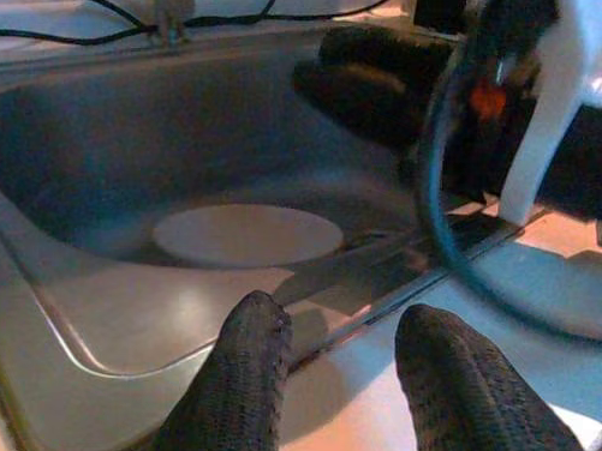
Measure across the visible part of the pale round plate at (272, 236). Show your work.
True span ≈ 19.0 cm
Endpoints: (153, 236), (341, 236)
Span in pixels = 341 - 153 = 188 px
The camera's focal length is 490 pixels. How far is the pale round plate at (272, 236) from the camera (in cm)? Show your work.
Distance = focal length * true span / span in pixels = 490 * 19.0 / 188 = 49.5 cm
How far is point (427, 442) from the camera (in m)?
0.077
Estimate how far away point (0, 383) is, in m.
0.128
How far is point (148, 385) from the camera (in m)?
0.126
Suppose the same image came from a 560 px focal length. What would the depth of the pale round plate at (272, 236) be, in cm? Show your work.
Distance = focal length * true span / span in pixels = 560 * 19.0 / 188 = 56.6 cm
